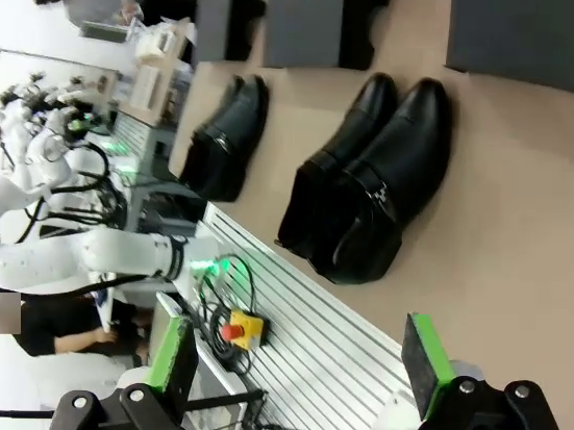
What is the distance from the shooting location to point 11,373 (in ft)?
7.18

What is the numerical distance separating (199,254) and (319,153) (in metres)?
0.64

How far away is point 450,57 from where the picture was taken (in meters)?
0.36

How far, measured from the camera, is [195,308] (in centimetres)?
108.3

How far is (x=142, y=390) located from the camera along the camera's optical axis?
90 millimetres

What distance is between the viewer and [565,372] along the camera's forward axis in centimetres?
27.4

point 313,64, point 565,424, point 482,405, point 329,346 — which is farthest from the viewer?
point 329,346

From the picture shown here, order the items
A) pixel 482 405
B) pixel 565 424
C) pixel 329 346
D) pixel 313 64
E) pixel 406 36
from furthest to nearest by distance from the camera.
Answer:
pixel 329 346
pixel 313 64
pixel 406 36
pixel 565 424
pixel 482 405

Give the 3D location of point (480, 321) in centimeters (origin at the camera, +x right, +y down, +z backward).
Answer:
(20.9, 11.4, -35.9)

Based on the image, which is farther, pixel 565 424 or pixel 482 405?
pixel 565 424

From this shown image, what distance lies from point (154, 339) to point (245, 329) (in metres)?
0.61

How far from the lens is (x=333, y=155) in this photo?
466mm

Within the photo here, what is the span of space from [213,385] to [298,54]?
32.41 inches

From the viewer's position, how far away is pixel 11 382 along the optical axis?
7.022 ft

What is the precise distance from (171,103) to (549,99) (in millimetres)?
1973

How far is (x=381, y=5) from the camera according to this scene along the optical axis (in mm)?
527

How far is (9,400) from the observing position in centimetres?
203.3

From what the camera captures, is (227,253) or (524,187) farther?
(227,253)

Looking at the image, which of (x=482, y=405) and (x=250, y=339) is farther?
(x=250, y=339)

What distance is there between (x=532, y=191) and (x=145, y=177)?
189.8 cm

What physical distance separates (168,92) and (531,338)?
6.614 ft

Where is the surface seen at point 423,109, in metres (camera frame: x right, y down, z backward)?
(0.160, -0.124, -0.412)

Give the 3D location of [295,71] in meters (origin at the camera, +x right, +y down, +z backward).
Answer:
(0.016, -0.274, -0.683)
